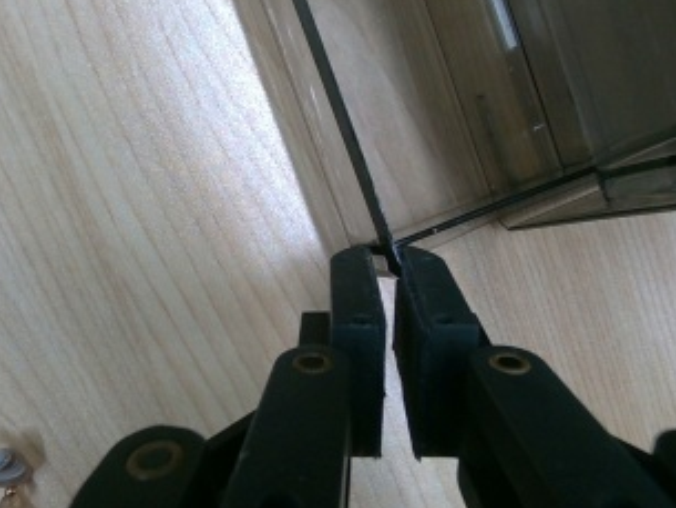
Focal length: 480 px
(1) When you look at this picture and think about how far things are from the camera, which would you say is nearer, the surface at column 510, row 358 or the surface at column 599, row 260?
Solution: surface at column 510, row 358
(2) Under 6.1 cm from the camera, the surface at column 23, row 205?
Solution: nope
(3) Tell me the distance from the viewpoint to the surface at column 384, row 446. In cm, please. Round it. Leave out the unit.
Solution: 13
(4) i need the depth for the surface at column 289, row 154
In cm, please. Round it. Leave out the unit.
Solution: 12
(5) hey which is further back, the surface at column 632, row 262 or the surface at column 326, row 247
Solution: surface at column 632, row 262
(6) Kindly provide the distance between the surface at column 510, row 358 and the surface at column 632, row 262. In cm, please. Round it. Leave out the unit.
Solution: 10
